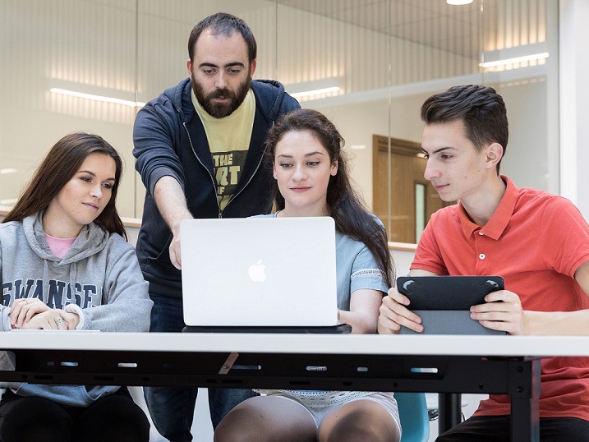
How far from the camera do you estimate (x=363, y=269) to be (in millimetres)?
2031

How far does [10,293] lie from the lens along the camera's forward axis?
2.12 metres

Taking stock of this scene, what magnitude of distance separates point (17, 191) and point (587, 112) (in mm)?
3776

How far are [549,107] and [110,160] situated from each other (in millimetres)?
4021

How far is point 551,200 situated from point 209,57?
1045 mm

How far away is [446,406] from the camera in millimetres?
2111

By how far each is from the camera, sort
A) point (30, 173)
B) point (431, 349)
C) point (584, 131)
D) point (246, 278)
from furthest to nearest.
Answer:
point (584, 131), point (30, 173), point (246, 278), point (431, 349)

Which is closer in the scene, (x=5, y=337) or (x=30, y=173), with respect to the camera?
(x=5, y=337)

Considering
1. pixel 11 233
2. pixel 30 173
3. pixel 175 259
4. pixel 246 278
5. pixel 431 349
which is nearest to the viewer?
pixel 431 349

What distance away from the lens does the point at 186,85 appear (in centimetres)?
254

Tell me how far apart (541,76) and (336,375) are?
15.3 feet

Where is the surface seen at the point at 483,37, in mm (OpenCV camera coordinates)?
(1309, -1272, 5637)

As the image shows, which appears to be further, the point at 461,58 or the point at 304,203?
the point at 461,58

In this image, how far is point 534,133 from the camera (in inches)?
221

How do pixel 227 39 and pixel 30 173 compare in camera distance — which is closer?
pixel 227 39

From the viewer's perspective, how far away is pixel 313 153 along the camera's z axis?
7.14ft

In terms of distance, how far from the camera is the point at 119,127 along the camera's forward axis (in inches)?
155

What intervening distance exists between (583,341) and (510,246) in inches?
27.9

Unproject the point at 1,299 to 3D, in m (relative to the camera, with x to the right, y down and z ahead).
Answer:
(-0.77, 0.21, 2.14)

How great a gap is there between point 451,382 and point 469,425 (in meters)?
0.46

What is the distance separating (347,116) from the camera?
526 centimetres

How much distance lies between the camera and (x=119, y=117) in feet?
13.0

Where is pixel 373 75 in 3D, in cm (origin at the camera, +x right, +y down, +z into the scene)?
(52, -96, 537)
